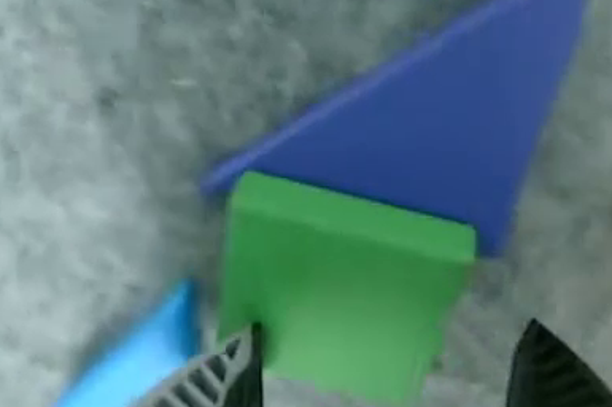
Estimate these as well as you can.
Let's figure out how wide the green square is.
1: 7.8 cm
2: 3.5 cm
3: 17.1 cm
4: 37.5 cm
Answer: 2
So how far away from us is the green square in this picture?
1: 5.8 cm
2: 3.1 cm
3: 11.1 cm
4: 1.6 cm
Answer: 3
What's the z-distance of the dark blue triangle at (429,134) from the camera?
1: 10.7 cm
2: 6.3 cm
Answer: 1
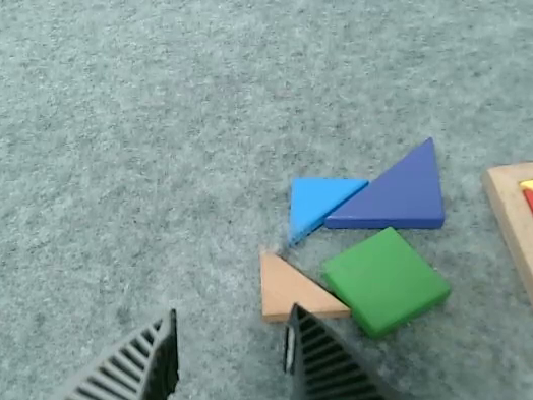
So how far away from us is the blue triangle at (403,198) in this picture?
1: 19.3 cm
2: 34.2 cm
Answer: 1
What's the z-distance of the green square from the camera?
1: 30.9 cm
2: 55.8 cm
3: 17.1 cm
4: 100.7 cm
Answer: 3
